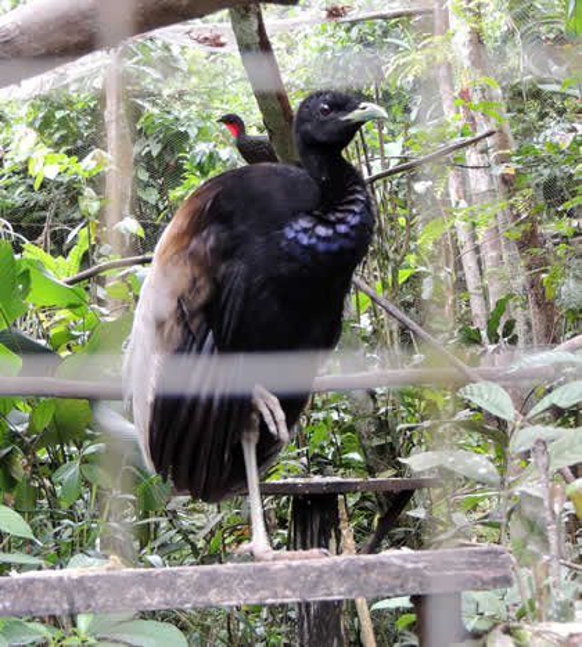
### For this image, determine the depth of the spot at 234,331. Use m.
1.30

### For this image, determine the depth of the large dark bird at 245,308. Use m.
1.29

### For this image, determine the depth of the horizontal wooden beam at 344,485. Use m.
1.51

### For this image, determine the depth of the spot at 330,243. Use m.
1.29

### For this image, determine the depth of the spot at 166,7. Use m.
1.10

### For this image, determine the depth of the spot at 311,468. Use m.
2.01

